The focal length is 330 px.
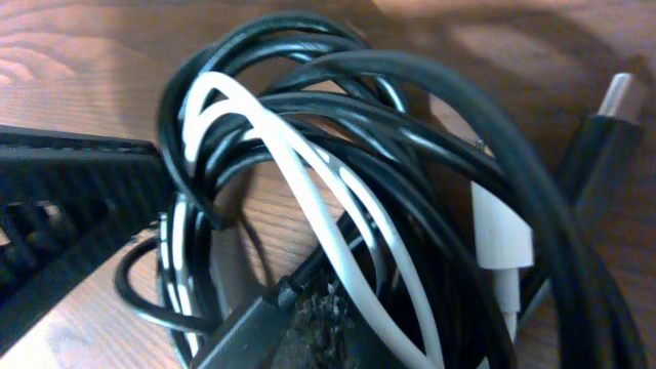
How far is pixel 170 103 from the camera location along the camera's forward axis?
0.088 meters

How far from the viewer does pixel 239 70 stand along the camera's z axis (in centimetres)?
8.4

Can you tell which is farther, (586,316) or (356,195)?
(356,195)

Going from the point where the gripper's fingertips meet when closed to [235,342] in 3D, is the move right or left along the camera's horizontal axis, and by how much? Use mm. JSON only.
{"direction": "left", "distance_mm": 22}

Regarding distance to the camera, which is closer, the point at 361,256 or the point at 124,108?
the point at 361,256

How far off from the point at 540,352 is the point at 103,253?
0.337 feet

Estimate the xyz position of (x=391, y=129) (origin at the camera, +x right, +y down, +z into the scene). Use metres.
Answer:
(0.012, -0.010, 0.062)

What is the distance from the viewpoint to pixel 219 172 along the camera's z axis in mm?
94

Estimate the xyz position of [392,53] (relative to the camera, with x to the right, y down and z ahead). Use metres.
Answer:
(0.012, -0.024, 0.061)

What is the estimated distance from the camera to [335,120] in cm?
7.4

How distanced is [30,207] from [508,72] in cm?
10.4

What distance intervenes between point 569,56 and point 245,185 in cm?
9.5

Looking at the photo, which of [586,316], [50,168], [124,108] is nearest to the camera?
[586,316]

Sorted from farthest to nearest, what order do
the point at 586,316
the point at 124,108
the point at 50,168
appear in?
the point at 124,108 > the point at 50,168 > the point at 586,316

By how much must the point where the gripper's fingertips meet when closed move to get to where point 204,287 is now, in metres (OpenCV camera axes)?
(-0.040, 0.000, 0.015)

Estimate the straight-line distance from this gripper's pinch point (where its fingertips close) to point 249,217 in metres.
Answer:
0.042

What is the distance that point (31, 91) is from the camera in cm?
24.3

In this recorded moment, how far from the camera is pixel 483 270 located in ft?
0.212

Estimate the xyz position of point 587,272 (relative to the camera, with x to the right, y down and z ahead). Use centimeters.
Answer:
(3.5, 1.2, 4.4)

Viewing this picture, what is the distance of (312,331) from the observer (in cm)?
6.3

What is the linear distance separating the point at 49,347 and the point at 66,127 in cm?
21.1

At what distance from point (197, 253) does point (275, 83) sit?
61 millimetres

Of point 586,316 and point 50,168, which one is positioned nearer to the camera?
point 586,316

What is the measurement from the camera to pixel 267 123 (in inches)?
2.62

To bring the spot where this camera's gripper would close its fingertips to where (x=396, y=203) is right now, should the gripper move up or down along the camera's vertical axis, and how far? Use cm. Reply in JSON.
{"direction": "up", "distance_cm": 3.1}

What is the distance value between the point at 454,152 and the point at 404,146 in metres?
0.015

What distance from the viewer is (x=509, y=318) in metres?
0.063
